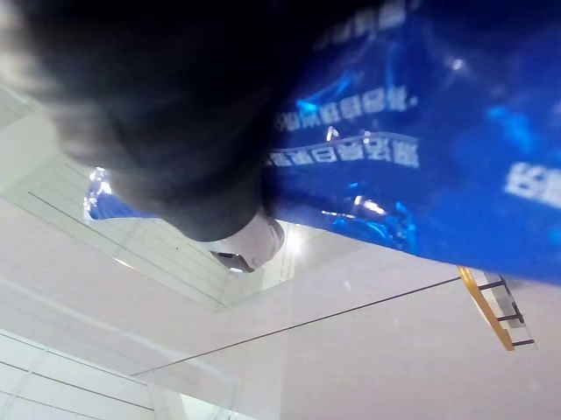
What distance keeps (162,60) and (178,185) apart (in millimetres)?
40

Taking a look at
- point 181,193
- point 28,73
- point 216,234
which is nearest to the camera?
point 28,73

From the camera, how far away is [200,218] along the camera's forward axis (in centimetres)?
11.2

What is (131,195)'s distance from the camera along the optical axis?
0.100 metres

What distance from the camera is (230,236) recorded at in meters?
0.129

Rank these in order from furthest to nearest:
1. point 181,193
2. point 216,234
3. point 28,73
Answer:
point 216,234, point 181,193, point 28,73

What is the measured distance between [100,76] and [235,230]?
0.254 ft

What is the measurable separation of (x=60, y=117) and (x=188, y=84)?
40mm

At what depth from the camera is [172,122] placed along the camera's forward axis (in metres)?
0.080

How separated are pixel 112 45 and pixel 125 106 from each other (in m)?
0.015

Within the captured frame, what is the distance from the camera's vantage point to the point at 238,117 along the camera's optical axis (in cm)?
9.1

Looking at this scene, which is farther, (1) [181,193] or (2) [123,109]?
(1) [181,193]

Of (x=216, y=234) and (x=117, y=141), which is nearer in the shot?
(x=117, y=141)

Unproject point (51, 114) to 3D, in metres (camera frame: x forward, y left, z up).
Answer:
(0.079, 0.067, 0.032)

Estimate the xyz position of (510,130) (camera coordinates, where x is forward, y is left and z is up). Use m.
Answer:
(0.087, -0.080, 0.030)

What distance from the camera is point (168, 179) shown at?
0.093 m

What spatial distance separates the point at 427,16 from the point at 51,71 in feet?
0.382

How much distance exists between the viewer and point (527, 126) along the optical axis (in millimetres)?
84

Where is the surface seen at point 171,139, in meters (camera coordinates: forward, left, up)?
(0.083, 0.032, 0.025)

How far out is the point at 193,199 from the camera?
0.334 feet

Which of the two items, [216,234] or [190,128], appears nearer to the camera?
[190,128]

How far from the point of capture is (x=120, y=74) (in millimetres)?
68

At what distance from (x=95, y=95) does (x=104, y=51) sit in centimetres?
1.3
